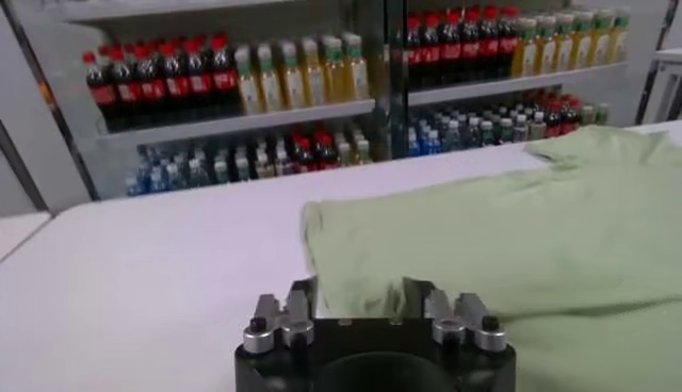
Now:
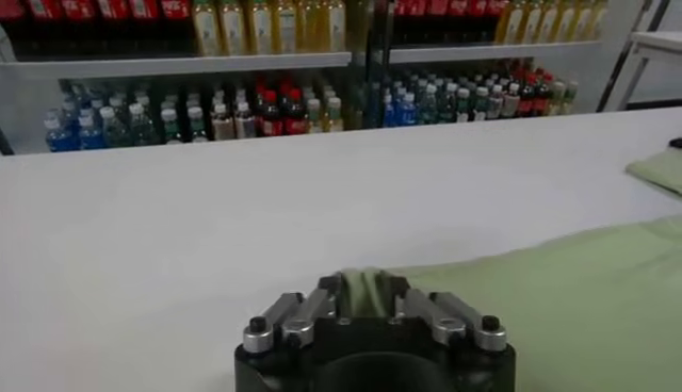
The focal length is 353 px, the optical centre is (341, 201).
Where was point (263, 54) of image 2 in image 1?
[297, 109]
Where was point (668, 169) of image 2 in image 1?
[630, 178]
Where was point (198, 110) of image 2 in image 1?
[244, 160]
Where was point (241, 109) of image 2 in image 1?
[280, 157]
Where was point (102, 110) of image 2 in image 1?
[168, 166]
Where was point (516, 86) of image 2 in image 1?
[541, 114]
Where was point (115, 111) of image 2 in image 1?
[178, 167]
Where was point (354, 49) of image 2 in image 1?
[377, 97]
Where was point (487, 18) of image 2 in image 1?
[501, 56]
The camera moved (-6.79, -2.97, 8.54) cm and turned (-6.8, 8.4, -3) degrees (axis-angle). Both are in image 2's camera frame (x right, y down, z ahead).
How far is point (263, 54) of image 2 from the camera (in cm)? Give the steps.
Match in image 1: (297, 109)
Lens distortion: small
Corrected for the turn = (297, 109) rotated by (6.8, -8.4, 3) degrees = (247, 55)
Disparity in x = 247 - 263 = -16 px
Pixels from centre = 247 - 341 = -94 px
Depth = (focal length × move right - pixels from centre × move ahead) / disparity = (353 × (-6.79) - (-94) × 8.54) / (-16) = (-2396.87 - (-802.76)) / (-16) = -1594.11 / (-16) = 99.6 cm
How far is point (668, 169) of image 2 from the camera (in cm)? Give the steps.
Match in image 1: (630, 178)
Lens distortion: small
Corrected for the turn = (630, 178) rotated by (6.8, -8.4, 3) degrees = (557, 152)
Disparity in x = 557 - 668 = -111 px
Pixels from centre = 557 - 341 = 216 px
Depth = (focal length × move right - pixels from centre × move ahead) / disparity = (353 × (-6.79) - 216 × 8.54) / (-111) = (-2396.87 - 1844.64) / (-111) = -4241.51 / (-111) = 38.2 cm
